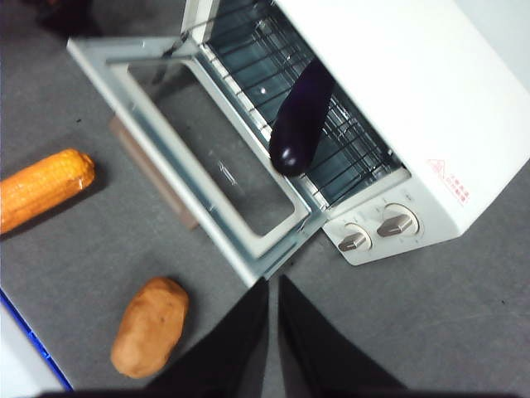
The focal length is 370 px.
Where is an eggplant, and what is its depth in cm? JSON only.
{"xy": [300, 120], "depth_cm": 38.3}
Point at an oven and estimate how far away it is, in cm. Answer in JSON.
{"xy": [397, 75], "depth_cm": 33.7}
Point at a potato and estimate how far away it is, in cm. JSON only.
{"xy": [151, 326], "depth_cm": 34.5}
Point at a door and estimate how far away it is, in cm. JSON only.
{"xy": [100, 58], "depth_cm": 34.5}
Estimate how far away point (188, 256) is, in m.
0.425
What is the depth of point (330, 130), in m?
0.529
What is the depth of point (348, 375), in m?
0.068
